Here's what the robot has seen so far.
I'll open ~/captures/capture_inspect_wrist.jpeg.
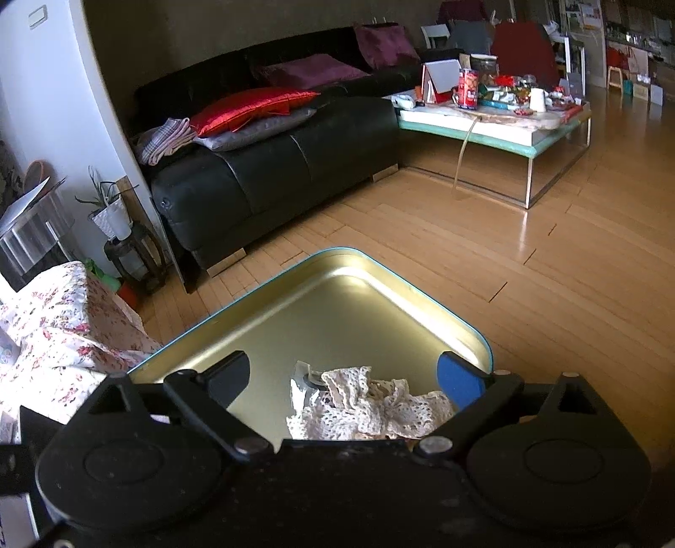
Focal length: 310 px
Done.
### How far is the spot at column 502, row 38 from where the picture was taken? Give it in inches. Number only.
74.5

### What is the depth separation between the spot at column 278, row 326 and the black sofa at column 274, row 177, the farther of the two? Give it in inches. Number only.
26.5

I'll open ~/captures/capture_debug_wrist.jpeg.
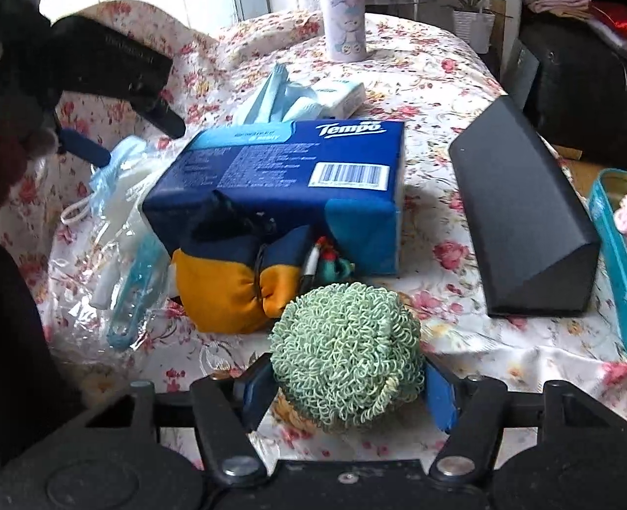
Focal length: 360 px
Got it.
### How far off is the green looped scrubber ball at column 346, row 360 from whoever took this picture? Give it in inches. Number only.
4.3

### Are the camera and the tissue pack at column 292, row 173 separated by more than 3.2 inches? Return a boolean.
true

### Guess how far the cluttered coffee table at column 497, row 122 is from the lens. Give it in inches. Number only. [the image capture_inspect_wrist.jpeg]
32.7

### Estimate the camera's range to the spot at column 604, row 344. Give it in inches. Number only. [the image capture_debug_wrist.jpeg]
6.0

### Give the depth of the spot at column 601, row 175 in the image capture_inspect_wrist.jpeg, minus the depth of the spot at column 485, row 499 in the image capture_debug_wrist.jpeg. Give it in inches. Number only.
37.9

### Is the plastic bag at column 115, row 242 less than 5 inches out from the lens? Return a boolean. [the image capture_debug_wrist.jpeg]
false

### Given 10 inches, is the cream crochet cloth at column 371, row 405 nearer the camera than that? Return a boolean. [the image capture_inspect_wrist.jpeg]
true

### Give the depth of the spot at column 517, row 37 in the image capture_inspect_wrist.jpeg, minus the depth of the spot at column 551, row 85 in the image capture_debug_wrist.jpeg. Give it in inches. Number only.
40.5

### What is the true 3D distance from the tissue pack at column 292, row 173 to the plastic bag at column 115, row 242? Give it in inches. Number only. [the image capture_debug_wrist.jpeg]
5.5

